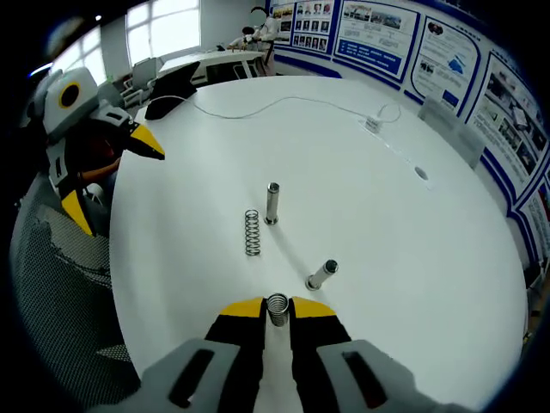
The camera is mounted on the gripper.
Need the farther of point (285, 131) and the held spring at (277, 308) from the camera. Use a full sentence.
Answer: Comparing the held spring at (277, 308) and point (285, 131), the more distant object is point (285, 131).
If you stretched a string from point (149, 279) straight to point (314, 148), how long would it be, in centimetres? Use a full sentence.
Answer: The actual distance between point (149, 279) and point (314, 148) is close to 32.3 cm.
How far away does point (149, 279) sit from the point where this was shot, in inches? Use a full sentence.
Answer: The camera is separated from point (149, 279) by 6.2 in.
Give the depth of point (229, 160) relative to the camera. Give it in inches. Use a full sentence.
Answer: The camera sees point (229, 160) at a depth of 10.8 in.
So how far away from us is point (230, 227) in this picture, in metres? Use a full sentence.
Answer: The distance from the camera to point (230, 227) is 0.207 m.
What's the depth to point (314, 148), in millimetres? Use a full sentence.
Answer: Along the camera's viewing axis, point (314, 148) is 309 mm out.
